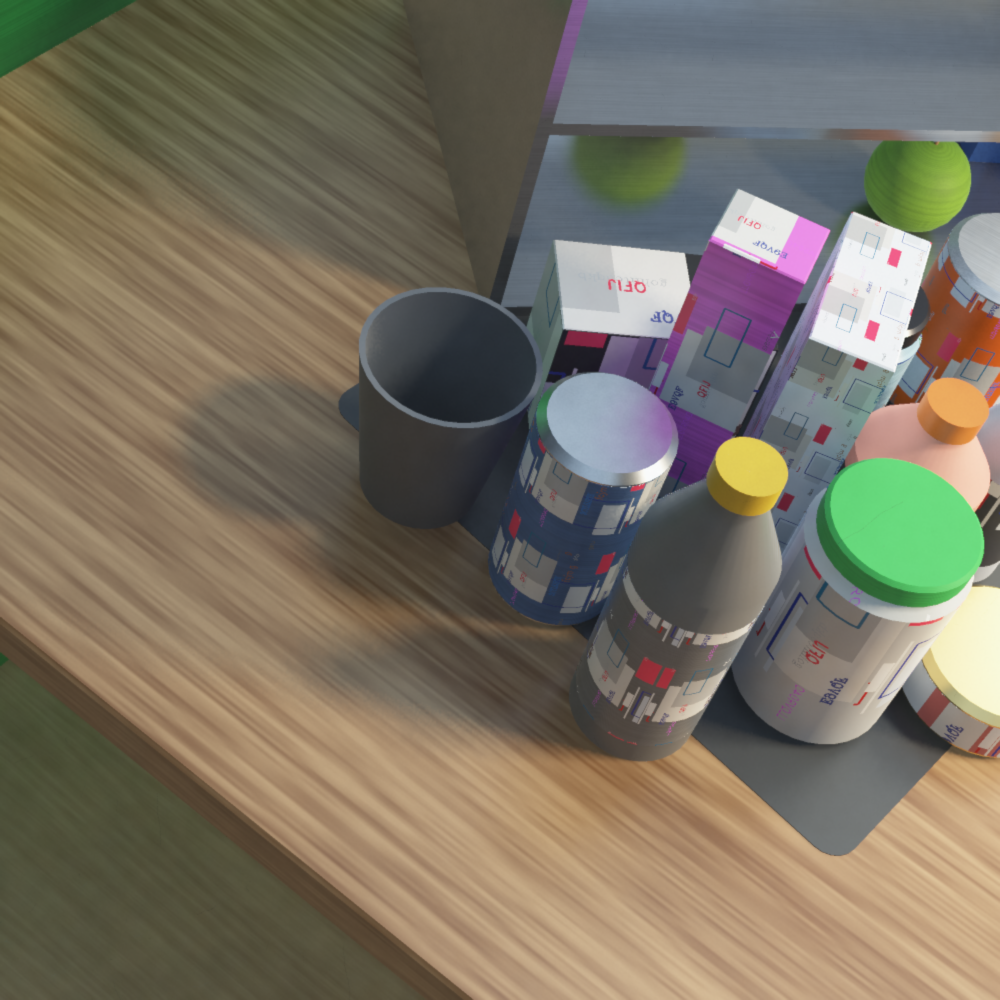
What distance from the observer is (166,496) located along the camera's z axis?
86.0cm

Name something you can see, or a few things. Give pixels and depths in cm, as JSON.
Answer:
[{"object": "bottle", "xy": [681, 606], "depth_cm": 72.3}, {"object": "can", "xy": [580, 496], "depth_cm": 77.4}]

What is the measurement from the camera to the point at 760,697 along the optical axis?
83.5 cm

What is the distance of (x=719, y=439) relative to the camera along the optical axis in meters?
0.83

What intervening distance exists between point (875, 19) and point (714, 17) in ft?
0.32

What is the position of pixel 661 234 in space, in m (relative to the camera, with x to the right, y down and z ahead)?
(0.096, -0.158, 1.034)

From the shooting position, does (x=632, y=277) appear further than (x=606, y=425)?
Yes

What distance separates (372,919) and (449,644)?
0.482ft

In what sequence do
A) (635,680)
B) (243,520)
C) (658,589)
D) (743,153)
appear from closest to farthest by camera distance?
(658,589), (635,680), (243,520), (743,153)

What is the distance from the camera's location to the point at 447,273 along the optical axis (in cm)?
99.1

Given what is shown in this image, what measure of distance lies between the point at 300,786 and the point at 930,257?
0.54 metres

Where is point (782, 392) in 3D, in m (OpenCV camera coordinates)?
(0.127, -0.048, 0.781)

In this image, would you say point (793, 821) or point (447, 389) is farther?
point (447, 389)

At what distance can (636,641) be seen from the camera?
0.76 meters

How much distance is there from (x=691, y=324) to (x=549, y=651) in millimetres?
176

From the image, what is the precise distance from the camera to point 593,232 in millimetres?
1024

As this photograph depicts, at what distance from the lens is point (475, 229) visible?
98.6cm

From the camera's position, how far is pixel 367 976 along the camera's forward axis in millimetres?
1449
